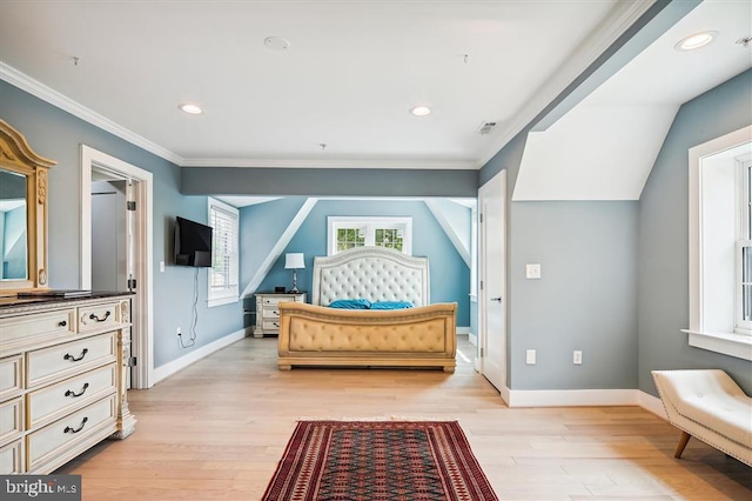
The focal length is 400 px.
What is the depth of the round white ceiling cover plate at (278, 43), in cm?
208.2
